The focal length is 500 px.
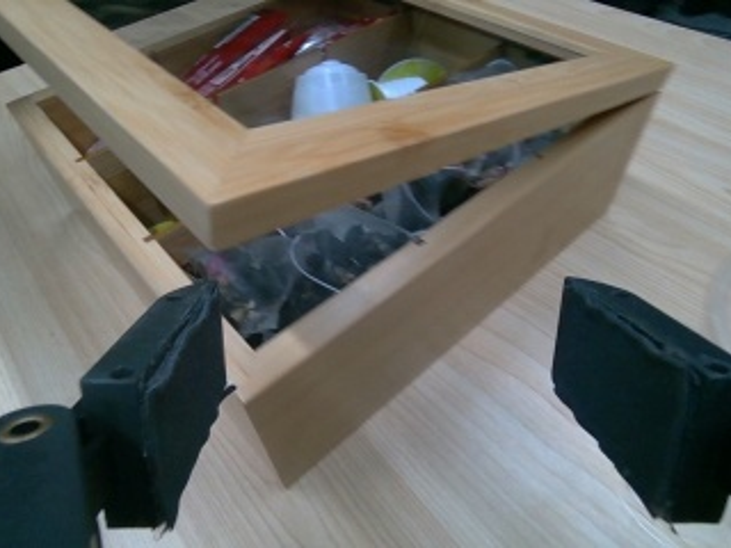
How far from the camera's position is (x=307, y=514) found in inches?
7.30

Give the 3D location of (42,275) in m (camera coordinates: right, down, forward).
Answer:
(-0.180, 0.001, 0.269)

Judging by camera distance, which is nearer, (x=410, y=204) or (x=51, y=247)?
(x=410, y=204)

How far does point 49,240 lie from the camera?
0.938ft

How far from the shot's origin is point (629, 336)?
0.246 ft

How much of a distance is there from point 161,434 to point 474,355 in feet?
0.59

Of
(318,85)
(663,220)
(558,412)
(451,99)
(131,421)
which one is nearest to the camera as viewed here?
(131,421)

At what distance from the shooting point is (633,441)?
0.07 metres

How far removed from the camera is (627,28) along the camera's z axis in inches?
17.02

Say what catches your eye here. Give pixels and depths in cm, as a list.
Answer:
- box (412, 332): 18.8 cm

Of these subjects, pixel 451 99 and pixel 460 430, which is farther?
pixel 460 430

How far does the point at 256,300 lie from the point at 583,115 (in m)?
0.14

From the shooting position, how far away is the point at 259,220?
0.10 metres

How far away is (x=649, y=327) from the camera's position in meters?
0.07

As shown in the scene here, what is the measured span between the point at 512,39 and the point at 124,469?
27.1cm

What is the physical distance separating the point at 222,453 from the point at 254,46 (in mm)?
222

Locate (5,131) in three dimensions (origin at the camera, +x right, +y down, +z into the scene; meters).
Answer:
(-0.273, -0.108, 0.364)

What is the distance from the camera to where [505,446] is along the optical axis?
201 mm
